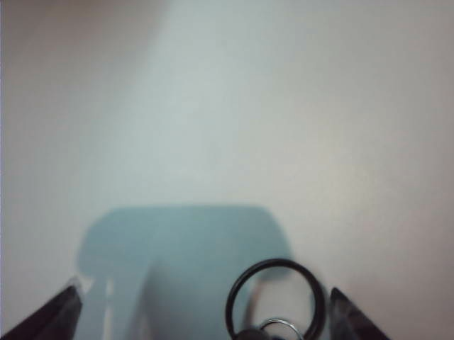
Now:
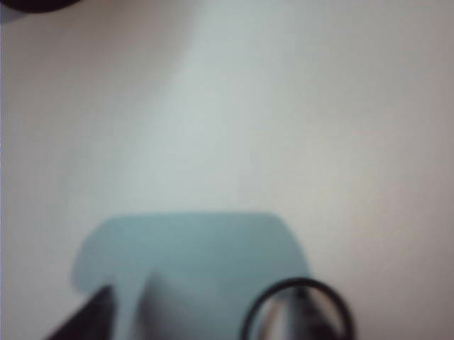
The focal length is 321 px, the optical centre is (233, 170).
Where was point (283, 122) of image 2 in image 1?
[240, 103]
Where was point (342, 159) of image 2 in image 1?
[288, 134]
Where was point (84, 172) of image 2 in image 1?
[68, 147]
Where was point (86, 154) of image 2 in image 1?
[69, 132]
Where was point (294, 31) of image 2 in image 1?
[251, 24]
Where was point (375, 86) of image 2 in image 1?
[317, 71]
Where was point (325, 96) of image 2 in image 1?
[276, 80]
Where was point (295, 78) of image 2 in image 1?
[251, 65]
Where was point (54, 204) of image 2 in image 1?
[41, 175]
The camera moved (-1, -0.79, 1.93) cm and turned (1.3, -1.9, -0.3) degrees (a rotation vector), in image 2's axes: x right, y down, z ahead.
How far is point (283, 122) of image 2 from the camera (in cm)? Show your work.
Same point in image 1: (240, 103)
Lens distortion: small
With the camera's turn undone = (240, 103) rotated by (-1.3, 1.9, 0.3) degrees = (251, 111)
Parallax in x = 251 - 283 = -32 px
Pixels from centre = 251 - 233 = 18 px
Depth = (focal length · move right - pixels from centre · move ahead) / parallax = (321 · (-1) - 18 · 1.93) / (-32) = (-321 - 34.74) / (-32) = -355.74 / (-32) = 11.1 cm
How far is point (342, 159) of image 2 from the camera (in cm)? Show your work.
Same point in image 1: (288, 134)
Lens distortion: small
With the camera's turn undone = (288, 134) rotated by (-1.3, 1.9, 0.3) degrees = (299, 141)
Parallax in x = 299 - 342 = -43 px
Pixels from centre = 299 - 233 = 66 px
Depth = (focal length · move right - pixels from centre · move ahead) / parallax = (321 · (-1) - 66 · 1.93) / (-43) = (-321 - 127.38) / (-43) = -448.38 / (-43) = 10.4 cm
